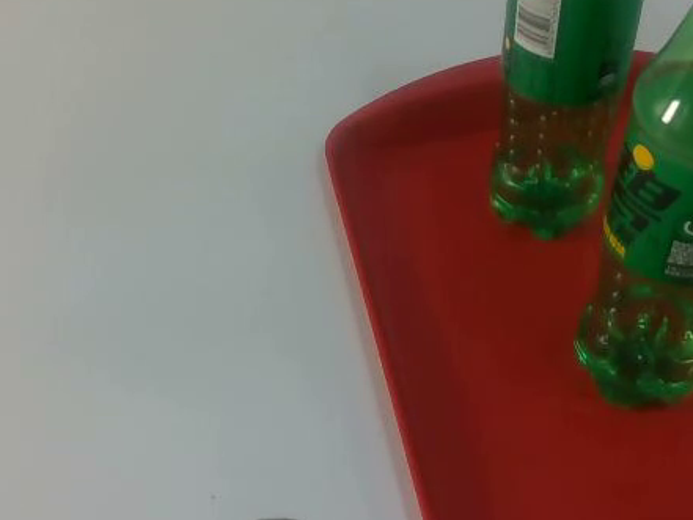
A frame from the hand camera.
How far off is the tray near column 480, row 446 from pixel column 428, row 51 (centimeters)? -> 31.6 centimeters.
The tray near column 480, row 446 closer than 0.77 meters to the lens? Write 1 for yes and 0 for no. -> 1
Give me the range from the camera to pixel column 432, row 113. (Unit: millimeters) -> 597 millimeters.
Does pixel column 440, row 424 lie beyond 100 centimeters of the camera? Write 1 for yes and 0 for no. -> 0
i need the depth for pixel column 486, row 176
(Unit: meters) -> 0.579 meters.
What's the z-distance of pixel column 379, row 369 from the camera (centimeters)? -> 48.3 centimeters.
